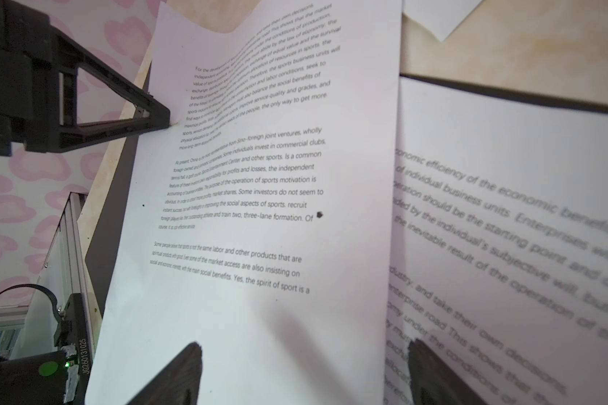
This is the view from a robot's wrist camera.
Q: What's the planar correction from the current tool axis to the uppermost sheet at [251, 269] (m)?
A: 0.028 left and 0.001 up
Q: How far away from the viewer does the uppermost sheet at [251, 269] sit (m)?
A: 0.137
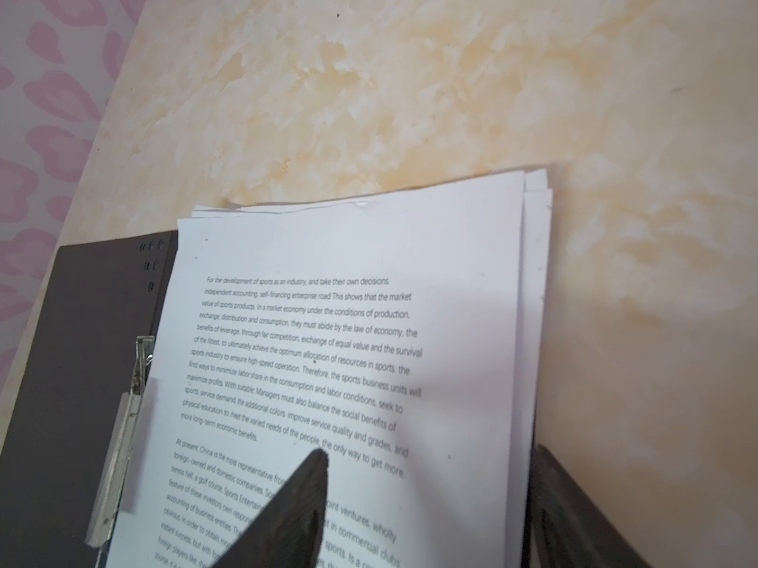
Q: What's the planar correction from the current tool axis to the metal clip at [107, 500] (m)?
A: 0.162 left and 0.079 down
Q: How far away from the viewer does the metal clip at [107, 500] sit (m)?
A: 0.163
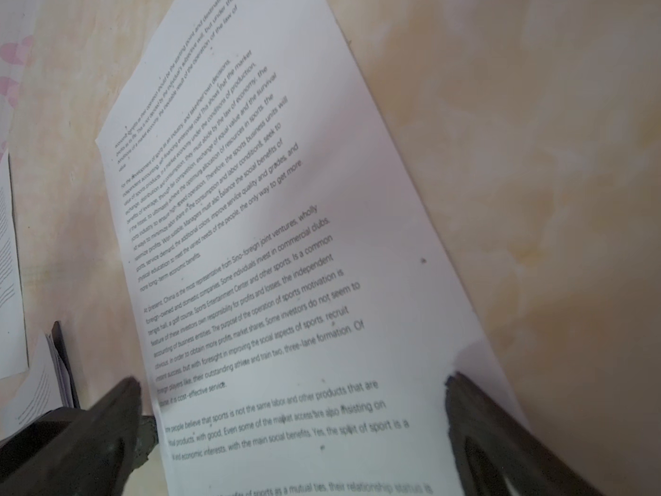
Q: How far away from the viewer does the uppermost sheet at [309, 327] sit (m)?
A: 0.129
